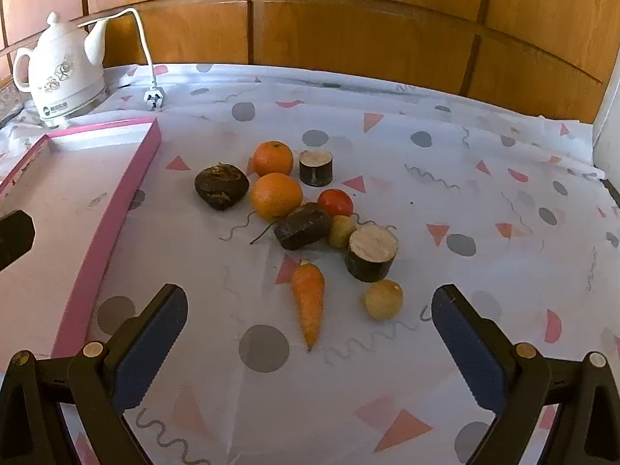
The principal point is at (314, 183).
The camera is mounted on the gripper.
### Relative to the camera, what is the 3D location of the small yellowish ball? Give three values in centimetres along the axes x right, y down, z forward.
(2.4, 2.6, 21.7)

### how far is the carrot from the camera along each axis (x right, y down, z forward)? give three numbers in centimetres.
(0.1, 6.6, 18.0)

